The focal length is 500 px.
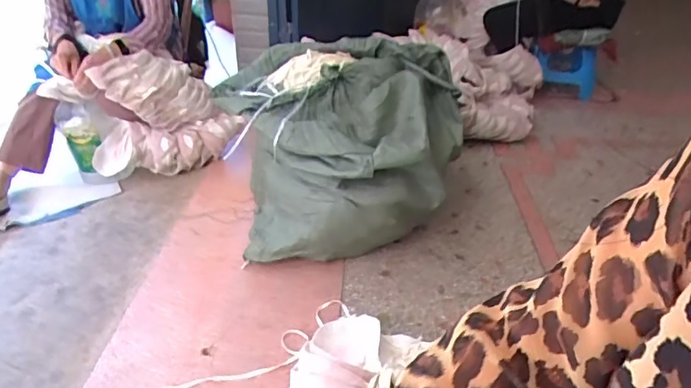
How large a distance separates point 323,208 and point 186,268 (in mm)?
413

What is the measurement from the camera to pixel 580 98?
2.444 m

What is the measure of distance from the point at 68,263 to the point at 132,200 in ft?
0.986

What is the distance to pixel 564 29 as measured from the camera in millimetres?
2324

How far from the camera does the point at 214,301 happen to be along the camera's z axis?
121.6 cm

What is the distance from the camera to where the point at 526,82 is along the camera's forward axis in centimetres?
230.2

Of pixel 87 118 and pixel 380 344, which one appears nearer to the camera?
pixel 380 344

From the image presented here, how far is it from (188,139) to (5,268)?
65.0cm

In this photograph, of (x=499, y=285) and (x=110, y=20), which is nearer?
(x=499, y=285)

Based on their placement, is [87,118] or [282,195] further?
[87,118]

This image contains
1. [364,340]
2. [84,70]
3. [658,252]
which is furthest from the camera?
[84,70]

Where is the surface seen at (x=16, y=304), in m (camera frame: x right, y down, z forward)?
(-0.825, 0.278, 1.252)

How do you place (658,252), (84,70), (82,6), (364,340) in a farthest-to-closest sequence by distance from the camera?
(82,6) → (84,70) → (364,340) → (658,252)

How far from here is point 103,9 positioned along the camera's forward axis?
5.390 feet

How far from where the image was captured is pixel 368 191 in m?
1.236

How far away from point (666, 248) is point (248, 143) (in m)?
1.249

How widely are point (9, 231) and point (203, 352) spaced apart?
0.866 meters

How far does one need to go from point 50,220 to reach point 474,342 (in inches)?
63.30

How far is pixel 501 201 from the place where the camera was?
1.665 meters

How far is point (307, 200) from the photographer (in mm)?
1282

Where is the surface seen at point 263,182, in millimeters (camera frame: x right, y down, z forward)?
(-227, -32, 1388)

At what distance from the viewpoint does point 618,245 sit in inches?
10.20

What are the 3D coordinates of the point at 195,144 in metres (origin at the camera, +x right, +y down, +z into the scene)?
(-0.524, -0.172, 1.738)
